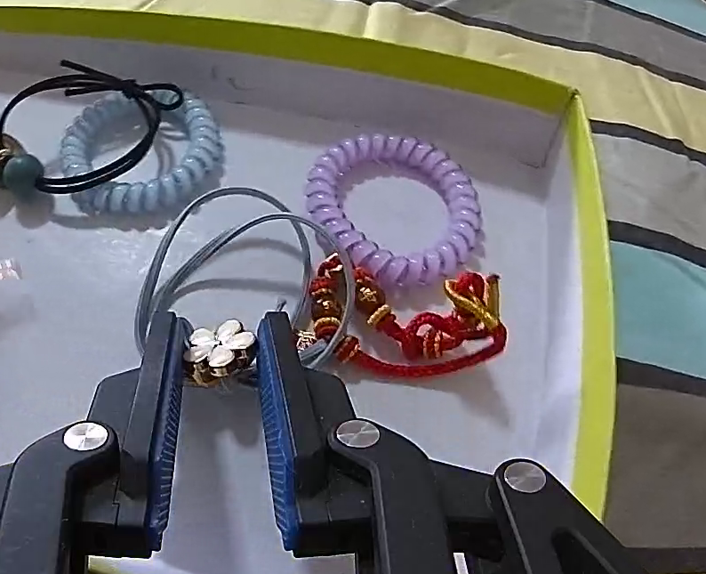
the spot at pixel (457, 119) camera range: 166 mm
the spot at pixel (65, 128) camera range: 165 mm
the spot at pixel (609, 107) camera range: 199 mm
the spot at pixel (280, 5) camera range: 216 mm
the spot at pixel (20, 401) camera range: 119 mm
